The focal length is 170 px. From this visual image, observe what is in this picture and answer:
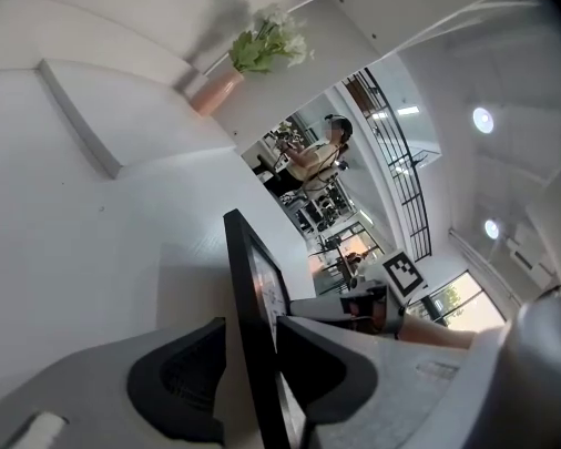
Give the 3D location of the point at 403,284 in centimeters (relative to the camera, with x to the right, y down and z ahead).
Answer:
(16.0, 7.4, 18.9)

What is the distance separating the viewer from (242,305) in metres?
0.100

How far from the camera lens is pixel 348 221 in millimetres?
5295

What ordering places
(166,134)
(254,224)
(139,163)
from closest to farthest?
(139,163) < (166,134) < (254,224)

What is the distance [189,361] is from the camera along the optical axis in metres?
0.055

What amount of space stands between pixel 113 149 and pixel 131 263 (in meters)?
0.100

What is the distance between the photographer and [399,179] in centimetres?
459.7

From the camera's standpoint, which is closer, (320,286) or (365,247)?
(320,286)

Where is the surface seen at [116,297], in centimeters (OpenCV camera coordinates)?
(-9.2, 4.1, 6.3)

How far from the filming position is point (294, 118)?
451.0 centimetres

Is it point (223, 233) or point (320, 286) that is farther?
point (320, 286)

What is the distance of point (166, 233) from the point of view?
0.395 feet

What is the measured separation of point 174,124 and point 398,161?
586.1 centimetres

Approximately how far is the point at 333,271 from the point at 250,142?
468.7 cm

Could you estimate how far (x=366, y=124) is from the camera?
3.660 meters

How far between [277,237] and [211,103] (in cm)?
34.0

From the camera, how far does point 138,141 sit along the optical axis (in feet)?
0.402

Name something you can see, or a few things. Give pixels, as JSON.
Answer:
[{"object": "raised white ledge", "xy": [81, 120]}]
